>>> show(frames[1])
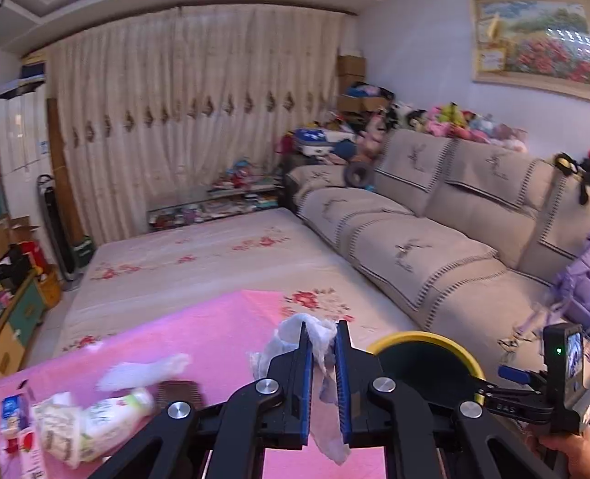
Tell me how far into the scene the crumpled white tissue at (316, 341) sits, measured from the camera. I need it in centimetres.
Around 11 centimetres.

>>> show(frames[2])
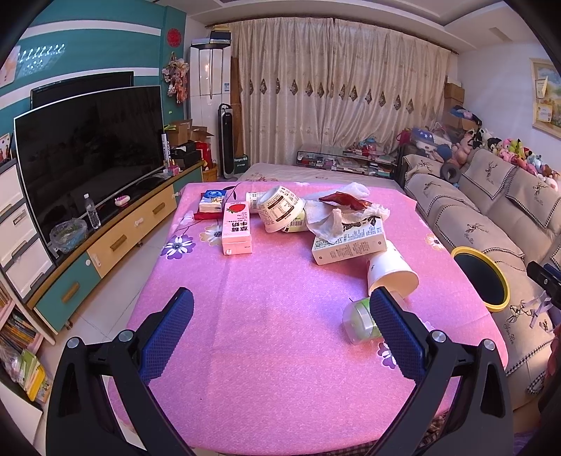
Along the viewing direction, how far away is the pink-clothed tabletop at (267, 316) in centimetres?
Around 26 centimetres.

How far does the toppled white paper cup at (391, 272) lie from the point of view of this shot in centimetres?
Around 25 centimetres.

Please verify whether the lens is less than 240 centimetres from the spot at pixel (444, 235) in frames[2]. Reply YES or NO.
YES.

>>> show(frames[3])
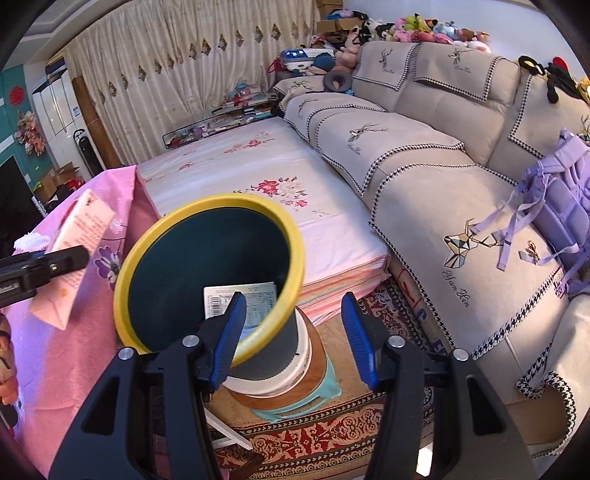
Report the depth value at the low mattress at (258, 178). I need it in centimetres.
Around 124 centimetres.

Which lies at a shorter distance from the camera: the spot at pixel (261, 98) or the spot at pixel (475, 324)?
The spot at pixel (475, 324).

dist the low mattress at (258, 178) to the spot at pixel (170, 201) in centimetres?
Around 57 centimetres.

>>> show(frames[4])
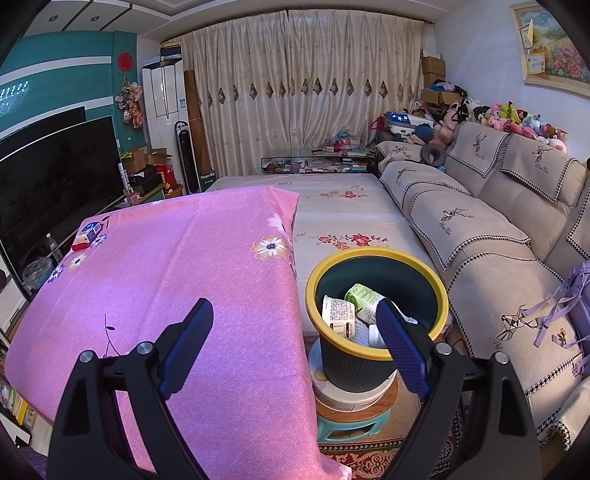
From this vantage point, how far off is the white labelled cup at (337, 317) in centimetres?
Around 35 centimetres.

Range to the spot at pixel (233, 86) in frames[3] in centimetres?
Around 211 centimetres.

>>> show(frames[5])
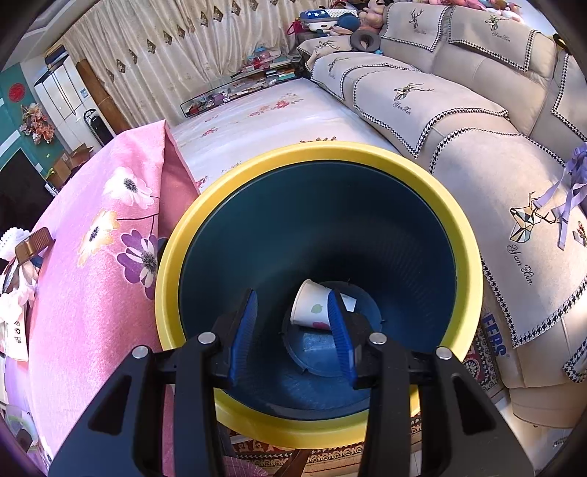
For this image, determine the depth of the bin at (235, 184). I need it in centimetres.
Around 20 centimetres.

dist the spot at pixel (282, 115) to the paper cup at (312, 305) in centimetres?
Around 137 centimetres.

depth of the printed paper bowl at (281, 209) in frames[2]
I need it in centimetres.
Around 37 centimetres.

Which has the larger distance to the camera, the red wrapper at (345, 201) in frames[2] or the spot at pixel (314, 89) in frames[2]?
The spot at pixel (314, 89) in frames[2].

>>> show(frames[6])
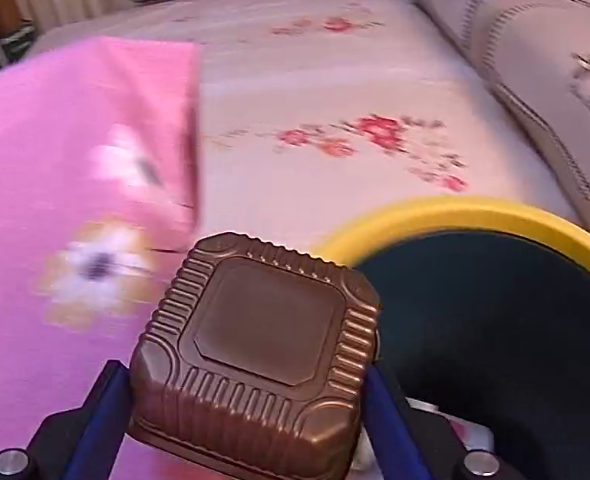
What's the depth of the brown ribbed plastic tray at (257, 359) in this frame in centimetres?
Around 11 centimetres.

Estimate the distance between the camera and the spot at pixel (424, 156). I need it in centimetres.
Around 104 centimetres.

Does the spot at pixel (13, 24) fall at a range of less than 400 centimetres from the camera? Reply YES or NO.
YES.

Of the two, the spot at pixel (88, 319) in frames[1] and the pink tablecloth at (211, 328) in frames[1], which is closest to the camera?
The pink tablecloth at (211, 328) in frames[1].

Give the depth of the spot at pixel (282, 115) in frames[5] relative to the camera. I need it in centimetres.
Around 131 centimetres.

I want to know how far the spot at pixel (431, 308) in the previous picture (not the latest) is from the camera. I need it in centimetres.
Around 14 centimetres.

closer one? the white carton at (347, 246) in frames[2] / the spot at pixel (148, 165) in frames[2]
The white carton at (347, 246) in frames[2].

